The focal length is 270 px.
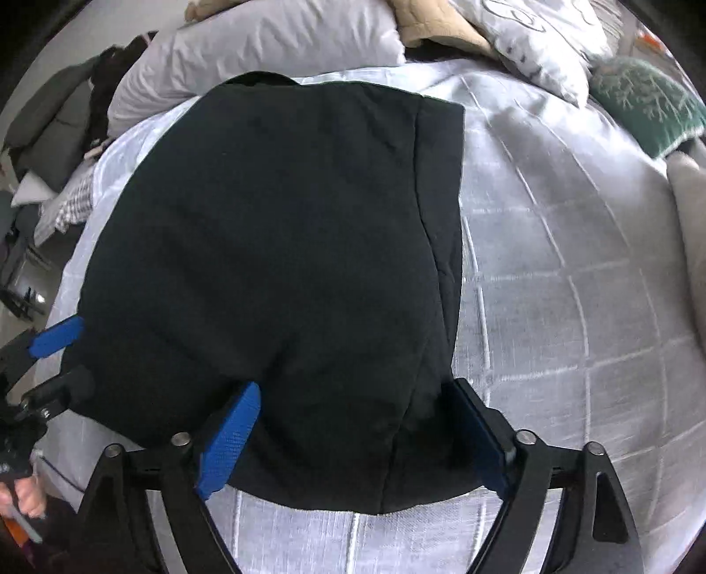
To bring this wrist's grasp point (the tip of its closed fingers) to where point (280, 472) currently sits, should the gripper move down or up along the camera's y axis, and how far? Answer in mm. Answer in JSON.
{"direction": "down", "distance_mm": 36}

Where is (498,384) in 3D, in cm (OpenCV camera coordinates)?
(8.1, 4.3, 13.4)

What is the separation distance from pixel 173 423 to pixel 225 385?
37mm

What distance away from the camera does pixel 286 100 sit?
0.551ft

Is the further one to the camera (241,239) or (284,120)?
(284,120)

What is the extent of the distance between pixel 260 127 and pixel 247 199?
0.073 meters

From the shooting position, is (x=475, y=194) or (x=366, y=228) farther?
(x=475, y=194)

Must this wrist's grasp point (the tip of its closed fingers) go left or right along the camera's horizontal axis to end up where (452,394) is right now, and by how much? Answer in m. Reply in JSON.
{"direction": "right", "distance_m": 0.041}

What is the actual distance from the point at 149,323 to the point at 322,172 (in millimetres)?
131

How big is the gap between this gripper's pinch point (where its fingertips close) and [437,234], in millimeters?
90

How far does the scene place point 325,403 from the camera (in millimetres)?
109

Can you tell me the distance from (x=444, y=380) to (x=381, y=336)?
0.036 metres

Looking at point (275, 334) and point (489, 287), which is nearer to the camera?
point (275, 334)

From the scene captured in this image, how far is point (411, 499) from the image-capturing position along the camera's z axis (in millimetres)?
93

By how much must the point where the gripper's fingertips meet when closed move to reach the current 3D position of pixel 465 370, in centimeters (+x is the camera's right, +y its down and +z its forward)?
(6.1, -0.2, 1.4)

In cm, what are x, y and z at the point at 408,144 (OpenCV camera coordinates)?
(3.6, -11.0, 15.7)

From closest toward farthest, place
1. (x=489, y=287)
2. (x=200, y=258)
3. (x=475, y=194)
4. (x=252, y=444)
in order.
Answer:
(x=252, y=444)
(x=200, y=258)
(x=489, y=287)
(x=475, y=194)

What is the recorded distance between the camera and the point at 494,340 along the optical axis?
14.4 centimetres

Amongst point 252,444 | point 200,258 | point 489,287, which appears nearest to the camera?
point 252,444

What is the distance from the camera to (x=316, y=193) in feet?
0.463

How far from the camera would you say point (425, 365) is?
0.115 m

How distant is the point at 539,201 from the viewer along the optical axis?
6.93 inches

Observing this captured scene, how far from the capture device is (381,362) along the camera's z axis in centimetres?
11.4

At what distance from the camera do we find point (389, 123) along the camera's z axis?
0.161m

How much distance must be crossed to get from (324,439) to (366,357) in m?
0.040

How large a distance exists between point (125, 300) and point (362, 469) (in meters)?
0.159

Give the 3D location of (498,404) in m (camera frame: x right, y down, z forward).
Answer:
(0.080, 0.053, 0.130)
